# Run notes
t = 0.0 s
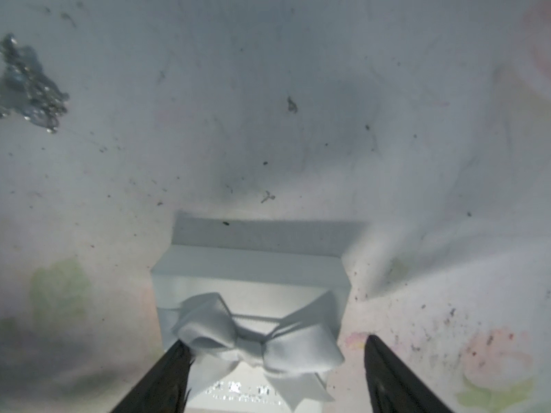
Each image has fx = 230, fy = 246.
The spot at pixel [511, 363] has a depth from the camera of 12.1 centimeters.
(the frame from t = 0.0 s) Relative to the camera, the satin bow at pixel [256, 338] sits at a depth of 8.8 centimeters.
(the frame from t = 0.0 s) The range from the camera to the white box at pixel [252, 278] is 8.5 centimeters.
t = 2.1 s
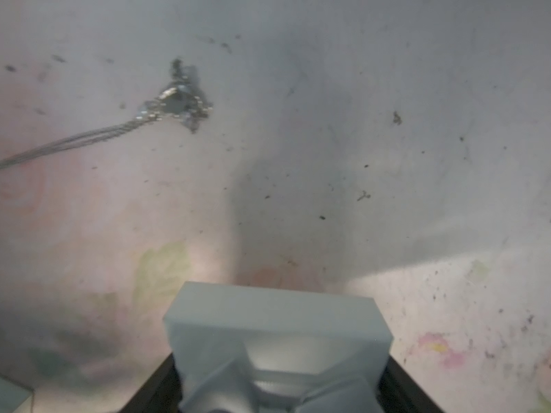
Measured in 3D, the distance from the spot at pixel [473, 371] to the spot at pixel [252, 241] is 13.4 centimeters.
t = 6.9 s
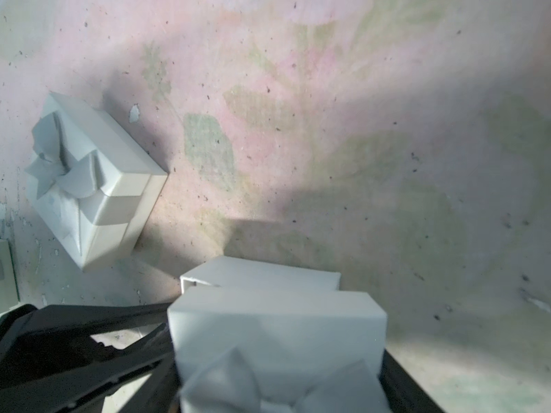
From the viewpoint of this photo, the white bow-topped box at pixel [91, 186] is 11.9 centimeters away.
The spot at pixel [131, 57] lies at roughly 15.4 centimeters from the camera.
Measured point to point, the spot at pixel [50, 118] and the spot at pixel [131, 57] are 6.0 centimeters apart.
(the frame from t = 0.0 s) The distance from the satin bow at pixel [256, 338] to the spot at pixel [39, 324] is 12.9 centimeters.
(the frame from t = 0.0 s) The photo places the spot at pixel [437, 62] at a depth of 7.9 centimeters.
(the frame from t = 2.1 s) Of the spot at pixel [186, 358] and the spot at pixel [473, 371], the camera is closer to the spot at pixel [186, 358].
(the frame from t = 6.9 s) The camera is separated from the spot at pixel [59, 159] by 13.0 centimeters.
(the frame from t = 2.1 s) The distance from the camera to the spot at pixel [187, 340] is 6.8 centimeters.
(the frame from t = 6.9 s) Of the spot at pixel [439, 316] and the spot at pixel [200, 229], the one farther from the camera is the spot at pixel [200, 229].
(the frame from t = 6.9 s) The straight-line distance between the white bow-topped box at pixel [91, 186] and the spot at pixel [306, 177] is 11.1 centimeters.
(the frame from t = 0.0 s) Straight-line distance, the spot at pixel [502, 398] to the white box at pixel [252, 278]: 16.3 centimeters.
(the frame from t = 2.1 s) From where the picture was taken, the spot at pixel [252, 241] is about 11.7 centimeters away.
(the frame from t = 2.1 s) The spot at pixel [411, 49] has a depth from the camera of 9.2 centimeters.
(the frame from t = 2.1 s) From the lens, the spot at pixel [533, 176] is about 9.8 centimeters away.
